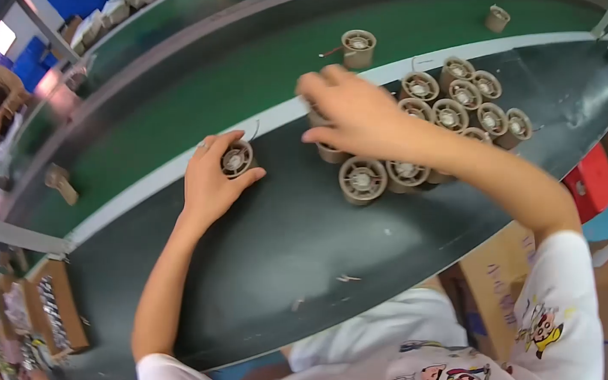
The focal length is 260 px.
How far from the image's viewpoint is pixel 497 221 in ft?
1.074

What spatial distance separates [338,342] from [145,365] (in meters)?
0.306

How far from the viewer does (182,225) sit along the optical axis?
0.303 m

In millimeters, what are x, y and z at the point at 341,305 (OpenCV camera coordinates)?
(49, 153, 325)

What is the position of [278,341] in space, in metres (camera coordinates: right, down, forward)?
(-0.037, 0.207, 0.319)

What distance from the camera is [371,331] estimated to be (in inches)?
14.98

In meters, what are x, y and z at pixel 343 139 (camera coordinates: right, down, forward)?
(0.038, -0.049, 0.250)

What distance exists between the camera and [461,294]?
52.6 cm

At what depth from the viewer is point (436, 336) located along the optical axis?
0.337 meters

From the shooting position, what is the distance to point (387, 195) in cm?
36.5

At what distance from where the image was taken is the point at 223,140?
322 mm

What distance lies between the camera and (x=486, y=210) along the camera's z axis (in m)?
0.333

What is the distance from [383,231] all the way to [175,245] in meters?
0.277

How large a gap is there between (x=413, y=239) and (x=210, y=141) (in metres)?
0.306

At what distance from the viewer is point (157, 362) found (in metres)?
0.238
